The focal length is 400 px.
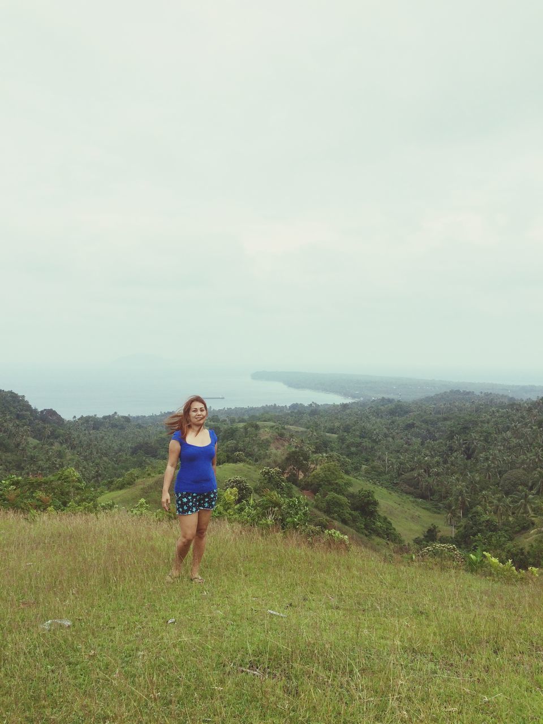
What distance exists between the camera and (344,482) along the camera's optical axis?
44.5 m

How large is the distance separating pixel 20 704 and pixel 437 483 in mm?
68286

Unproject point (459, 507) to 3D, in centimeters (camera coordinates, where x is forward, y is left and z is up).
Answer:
(5012, -2371, -1836)

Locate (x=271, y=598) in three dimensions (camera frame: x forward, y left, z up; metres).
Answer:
(4.18, 0.00, -2.49)

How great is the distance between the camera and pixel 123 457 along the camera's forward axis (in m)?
68.5

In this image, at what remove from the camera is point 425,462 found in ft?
226

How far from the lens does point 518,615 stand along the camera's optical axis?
4.18m

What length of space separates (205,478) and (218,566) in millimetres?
1615

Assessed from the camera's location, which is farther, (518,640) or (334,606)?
(334,606)

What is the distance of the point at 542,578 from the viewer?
6578 mm

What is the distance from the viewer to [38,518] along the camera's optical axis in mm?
7984

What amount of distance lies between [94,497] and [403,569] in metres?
9.64

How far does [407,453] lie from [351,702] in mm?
81572

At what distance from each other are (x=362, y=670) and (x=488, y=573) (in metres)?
5.17

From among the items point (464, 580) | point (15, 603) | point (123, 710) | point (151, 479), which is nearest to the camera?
point (123, 710)

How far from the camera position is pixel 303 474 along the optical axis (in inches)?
2053

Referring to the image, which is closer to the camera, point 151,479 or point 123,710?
point 123,710

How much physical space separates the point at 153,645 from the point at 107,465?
65475 mm

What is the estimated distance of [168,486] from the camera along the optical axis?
432 cm

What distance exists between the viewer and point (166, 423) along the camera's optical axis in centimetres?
442

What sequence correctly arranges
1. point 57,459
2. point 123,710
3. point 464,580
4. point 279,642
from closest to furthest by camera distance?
point 123,710
point 279,642
point 464,580
point 57,459

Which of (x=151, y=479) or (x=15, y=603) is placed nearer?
(x=15, y=603)

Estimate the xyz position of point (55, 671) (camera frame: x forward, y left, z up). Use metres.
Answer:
(2.71, 1.47, -2.11)
